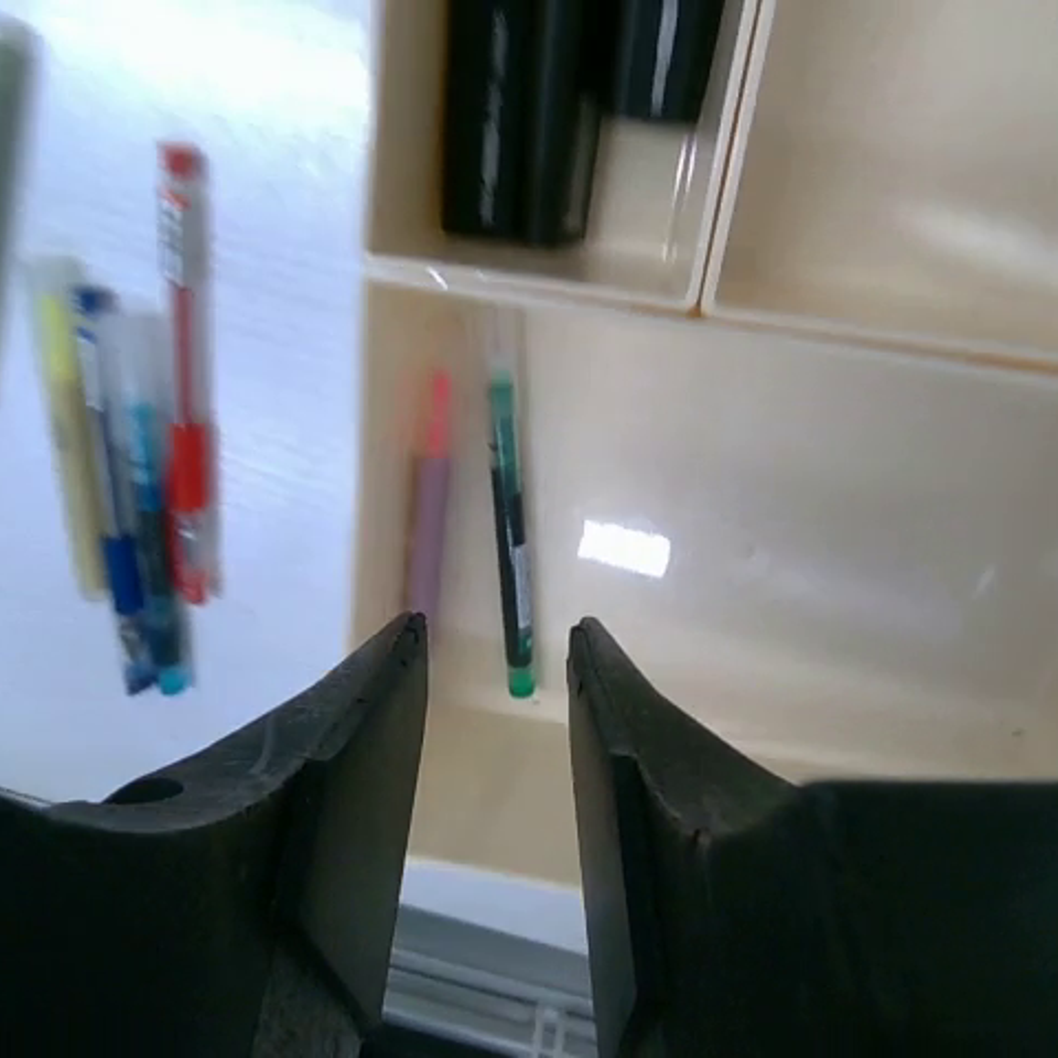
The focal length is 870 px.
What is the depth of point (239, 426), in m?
0.283
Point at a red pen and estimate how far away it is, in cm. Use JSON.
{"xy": [184, 166], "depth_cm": 24.9}
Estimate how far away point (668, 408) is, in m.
0.262
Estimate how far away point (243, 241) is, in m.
0.259
